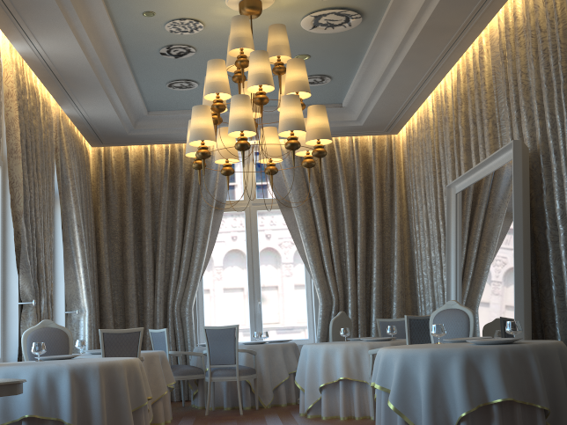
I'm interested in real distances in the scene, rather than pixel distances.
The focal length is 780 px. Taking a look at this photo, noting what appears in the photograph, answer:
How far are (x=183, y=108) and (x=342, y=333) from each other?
4.15 meters

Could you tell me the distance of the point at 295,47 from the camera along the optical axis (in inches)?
366

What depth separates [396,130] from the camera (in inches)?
492

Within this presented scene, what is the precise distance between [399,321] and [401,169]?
294cm

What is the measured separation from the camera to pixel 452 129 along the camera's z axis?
10.2 meters

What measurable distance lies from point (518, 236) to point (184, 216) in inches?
261

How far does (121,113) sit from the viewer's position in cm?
1082

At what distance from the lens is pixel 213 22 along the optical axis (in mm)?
8369

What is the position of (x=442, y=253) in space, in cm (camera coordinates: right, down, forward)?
(212, 55, 1059)

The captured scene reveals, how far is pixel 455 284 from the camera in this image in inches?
359

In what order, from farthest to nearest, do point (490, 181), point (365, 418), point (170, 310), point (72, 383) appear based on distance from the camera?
point (170, 310) > point (365, 418) > point (490, 181) > point (72, 383)

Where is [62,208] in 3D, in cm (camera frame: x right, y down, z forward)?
(-303, -5, 1055)

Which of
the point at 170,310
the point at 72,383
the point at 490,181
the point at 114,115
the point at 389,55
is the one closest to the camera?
the point at 72,383

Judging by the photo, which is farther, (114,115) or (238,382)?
(114,115)

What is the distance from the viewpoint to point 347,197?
41.1 feet

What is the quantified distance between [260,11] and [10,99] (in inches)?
112

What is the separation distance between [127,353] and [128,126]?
4.44 meters

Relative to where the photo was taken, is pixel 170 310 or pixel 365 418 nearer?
pixel 365 418

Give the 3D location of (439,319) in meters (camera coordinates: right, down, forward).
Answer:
(1.52, 1.05, 7.70)

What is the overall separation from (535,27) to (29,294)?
5.90m

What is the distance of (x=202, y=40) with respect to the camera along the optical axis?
888 centimetres

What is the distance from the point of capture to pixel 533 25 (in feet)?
24.3

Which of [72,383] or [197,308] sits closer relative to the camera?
[72,383]
